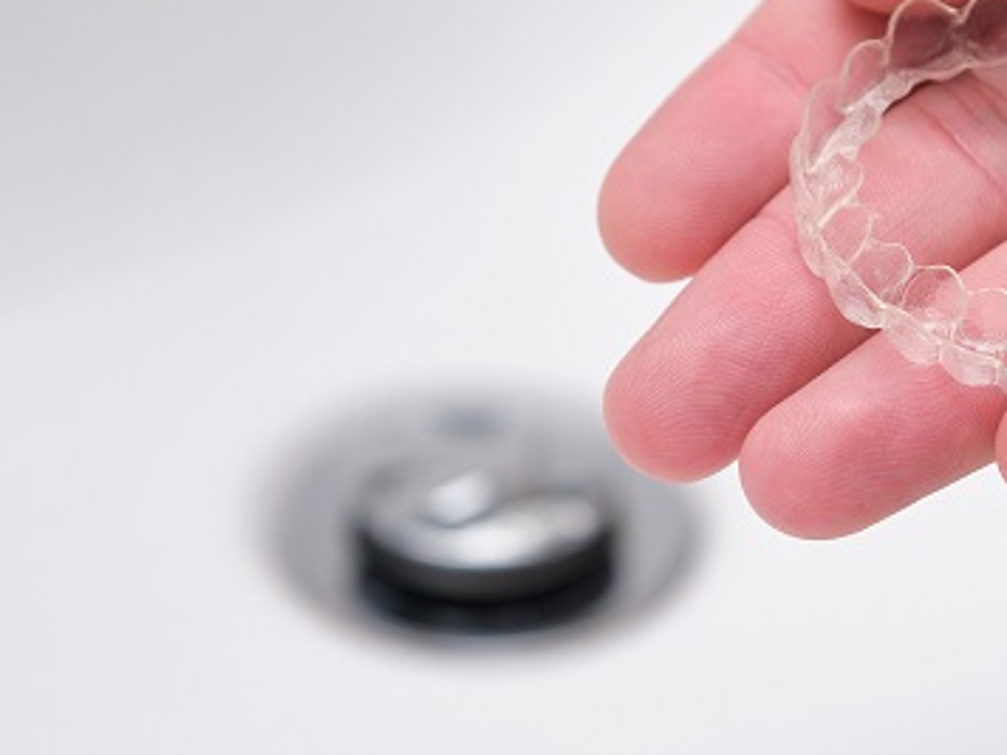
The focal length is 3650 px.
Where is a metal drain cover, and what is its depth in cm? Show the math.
Location: (476, 518)
Edges: (281, 513), (688, 527)
Size in the image = √((688 - 281)² + (527 - 513)²) = 407 px
Actual size ≈ 5.7 cm
Distance from the camera = focal length · actual size / size in the image = 3650 · 5.7 / 407 = 51.1 cm
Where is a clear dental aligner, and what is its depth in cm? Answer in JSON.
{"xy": [991, 43], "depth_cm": 49.2}
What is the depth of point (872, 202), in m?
0.48
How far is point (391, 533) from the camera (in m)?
0.51
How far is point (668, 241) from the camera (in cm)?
47.3
